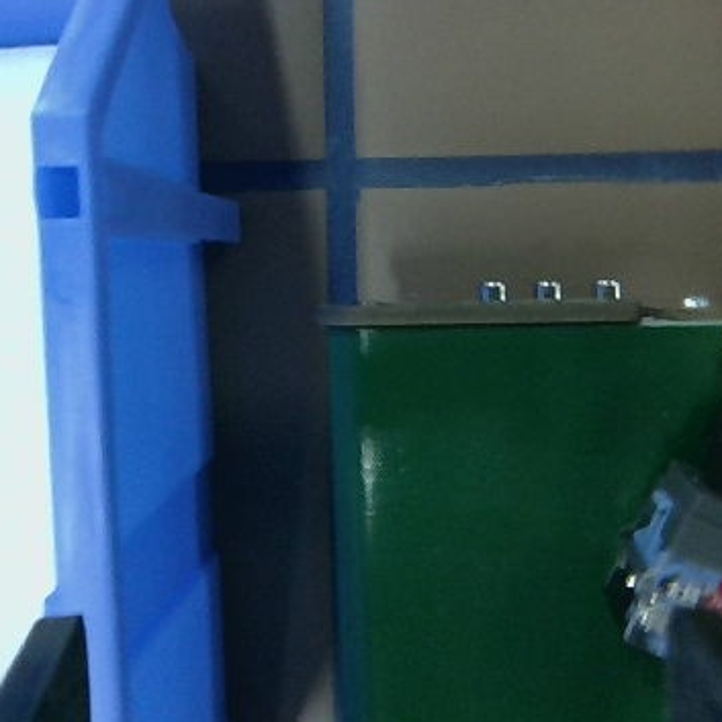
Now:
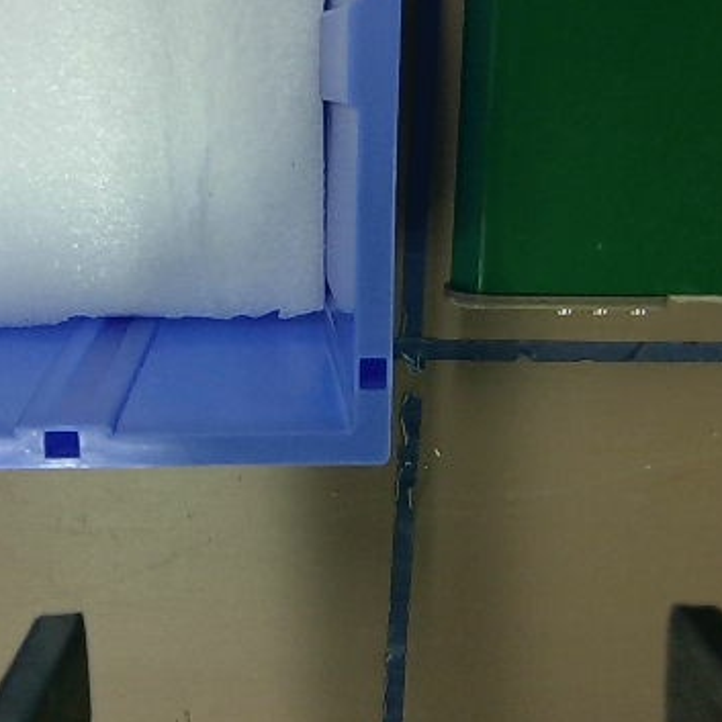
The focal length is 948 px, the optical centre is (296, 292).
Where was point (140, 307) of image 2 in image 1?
hidden
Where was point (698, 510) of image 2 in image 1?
out of view
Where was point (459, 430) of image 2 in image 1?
out of view
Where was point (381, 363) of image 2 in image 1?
out of view
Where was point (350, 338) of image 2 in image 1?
out of view
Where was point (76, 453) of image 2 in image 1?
out of view
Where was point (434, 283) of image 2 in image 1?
hidden
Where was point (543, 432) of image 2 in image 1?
out of view
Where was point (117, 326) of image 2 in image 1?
hidden
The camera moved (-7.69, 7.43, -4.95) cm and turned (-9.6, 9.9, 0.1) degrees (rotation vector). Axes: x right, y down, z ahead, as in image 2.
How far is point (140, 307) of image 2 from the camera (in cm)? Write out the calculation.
Match in image 1: hidden, so can't triangulate
Depth ≈ 38.6 cm
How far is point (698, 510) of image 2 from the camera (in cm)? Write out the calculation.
Match in image 1: out of view, so can't triangulate
Depth ≈ 45.5 cm
